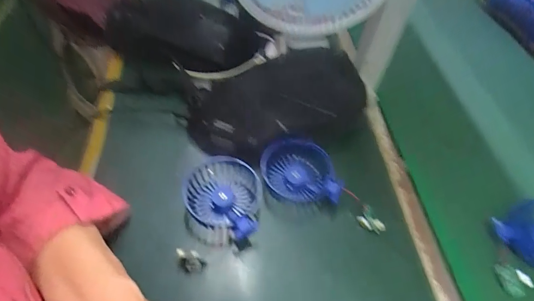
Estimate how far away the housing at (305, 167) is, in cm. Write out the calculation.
Edges: (260, 171), (335, 171)
True size ≈ 9.6 cm
Size in pixels = 335 − 260 = 75 px
Focal length ≈ 340 px
Distance = focal length × true size / size in pixels = 340 × 9.6 / 75 = 43.5 cm
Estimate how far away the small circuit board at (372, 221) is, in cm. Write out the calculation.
Edges: (362, 204), (384, 231)
True size ≈ 4.1 cm
Size in pixels = √((384 − 362)² + (231 − 204)²) = 35 px
Distance = focal length × true size / size in pixels = 340 × 4.1 / 35 = 39.8 cm
